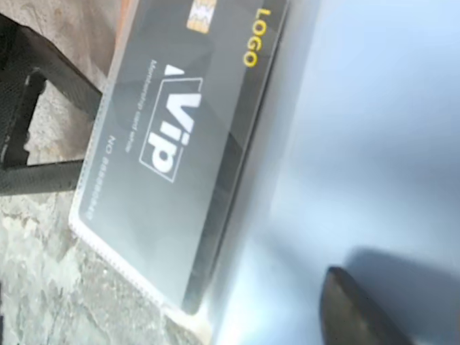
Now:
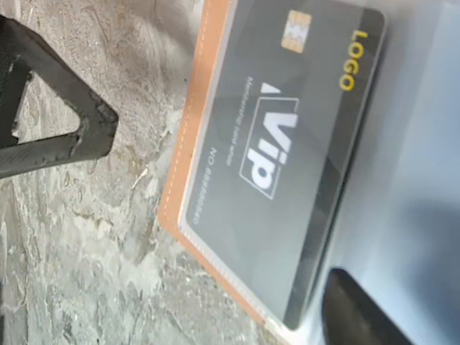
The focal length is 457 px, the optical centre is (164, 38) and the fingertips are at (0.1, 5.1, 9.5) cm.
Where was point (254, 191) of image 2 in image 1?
[154, 176]
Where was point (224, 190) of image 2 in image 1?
[122, 178]
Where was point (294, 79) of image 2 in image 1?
[198, 59]
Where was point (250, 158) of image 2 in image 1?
[151, 143]
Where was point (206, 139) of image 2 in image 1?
[105, 128]
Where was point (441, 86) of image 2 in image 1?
[329, 55]
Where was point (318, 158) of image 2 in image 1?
[221, 136]
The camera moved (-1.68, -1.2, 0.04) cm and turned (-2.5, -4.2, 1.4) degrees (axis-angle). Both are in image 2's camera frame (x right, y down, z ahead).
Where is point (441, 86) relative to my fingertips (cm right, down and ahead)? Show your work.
In image 1: (329, 55)
Lens distortion: small
With the camera's turn undone = (329, 55) rotated by (2.5, 4.2, -1.4) degrees = (368, 31)
Parallax in x = 368 − 441 = -73 px
Pixels from centre = 368 − 164 = 204 px
Depth = (focal length × move right − pixels from centre × move ahead) / parallax = (457 × (-1.68) − 204 × 0.04) / (-73) = (-767.76 − 8.16) / (-73) = -775.92 / (-73) = 10.6 cm
Right of the camera = (x − centre x) × depth / focal length = (441 − 164) × 10.6 / 457 = 6.4 cm
Down from the camera = (y − centre y) × depth / focal length = (86 − 38) × 10.6 / 457 = 1.1 cm
From the fingertips = (right, down, depth) − fingertips = (6.4, 1.1, 10.6) − (0.1, 5.1, 9.5) = (6.3, -4.0, 1.1) cm
If I closed now, would that point be between the fingertips? no
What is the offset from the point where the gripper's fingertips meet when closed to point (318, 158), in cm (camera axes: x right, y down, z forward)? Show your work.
In image 1: (221, 136)
Lens distortion: small
With the camera's turn undone = (221, 136) rotated by (2.5, 4.2, -1.4) degrees = (257, 115)
Parallax in x = 257 − 318 = -61 px
Pixels from centre = 257 − 164 = 93 px
Depth = (focal length × move right − pixels from centre × move ahead) / parallax = (457 × (-1.68) − 93 × 0.04) / (-61) = (-767.76 − 3.72) / (-61) = -771.48 / (-61) = 12.6 cm
Right of the camera ≈ 4.3 cm
Down from the camera ≈ 3.1 cm
From the fingertips = (right, down, depth) − fingertips = (4.3, 3.1, 12.6) − (0.1, 5.1, 9.5) = (4.2, -2.0, 3.1) cm
If I closed now, would that point be between the fingertips? no
